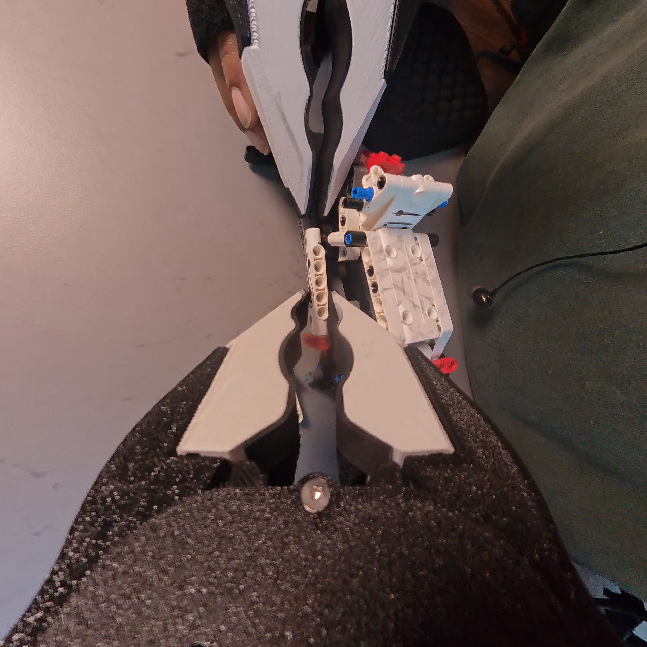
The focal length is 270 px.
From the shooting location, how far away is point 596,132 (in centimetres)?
15.8

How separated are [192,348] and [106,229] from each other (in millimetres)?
78

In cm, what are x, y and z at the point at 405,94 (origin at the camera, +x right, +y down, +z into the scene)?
(7.0, -19.3, 23.0)

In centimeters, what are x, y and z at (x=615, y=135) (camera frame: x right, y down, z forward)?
(16.2, -10.4, 15.1)

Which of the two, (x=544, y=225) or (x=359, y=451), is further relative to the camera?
(x=544, y=225)

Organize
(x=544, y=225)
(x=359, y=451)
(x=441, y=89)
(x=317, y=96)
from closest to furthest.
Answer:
(x=359, y=451) → (x=317, y=96) → (x=544, y=225) → (x=441, y=89)

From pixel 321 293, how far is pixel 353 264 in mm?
26

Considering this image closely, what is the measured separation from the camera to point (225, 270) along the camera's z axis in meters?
0.174

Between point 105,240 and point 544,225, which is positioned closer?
point 105,240

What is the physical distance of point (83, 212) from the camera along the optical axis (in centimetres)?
14.4

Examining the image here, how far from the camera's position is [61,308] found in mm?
137

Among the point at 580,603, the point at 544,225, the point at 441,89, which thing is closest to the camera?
the point at 580,603

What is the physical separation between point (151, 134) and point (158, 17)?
7.6cm

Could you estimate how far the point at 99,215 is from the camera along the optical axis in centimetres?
14.7

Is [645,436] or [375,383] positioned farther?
[645,436]

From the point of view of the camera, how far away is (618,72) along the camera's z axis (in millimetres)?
150

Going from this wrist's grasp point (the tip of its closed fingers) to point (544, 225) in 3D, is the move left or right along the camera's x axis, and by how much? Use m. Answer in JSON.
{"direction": "right", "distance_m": 0.153}

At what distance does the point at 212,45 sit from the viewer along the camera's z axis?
12.4 cm

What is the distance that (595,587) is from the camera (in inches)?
11.32

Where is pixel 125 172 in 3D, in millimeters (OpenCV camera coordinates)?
(-112, -86, 153)

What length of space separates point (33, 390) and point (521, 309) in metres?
0.301

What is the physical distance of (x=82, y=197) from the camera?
0.144 m

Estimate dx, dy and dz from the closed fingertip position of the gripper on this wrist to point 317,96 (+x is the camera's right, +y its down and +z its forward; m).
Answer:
(-0.003, -0.113, 0.000)

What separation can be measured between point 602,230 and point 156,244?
259 mm

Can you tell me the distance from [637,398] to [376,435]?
0.575 feet

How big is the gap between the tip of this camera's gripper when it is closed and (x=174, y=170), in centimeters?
12.0

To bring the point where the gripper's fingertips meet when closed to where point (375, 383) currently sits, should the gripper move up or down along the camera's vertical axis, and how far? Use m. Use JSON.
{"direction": "down", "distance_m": 0.033}
